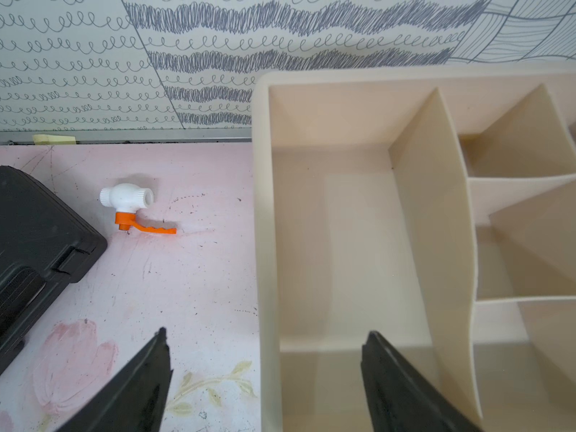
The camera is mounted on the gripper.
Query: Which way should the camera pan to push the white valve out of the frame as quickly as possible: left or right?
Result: right
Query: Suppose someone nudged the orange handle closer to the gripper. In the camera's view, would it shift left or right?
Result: right
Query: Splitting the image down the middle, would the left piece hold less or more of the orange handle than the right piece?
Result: more
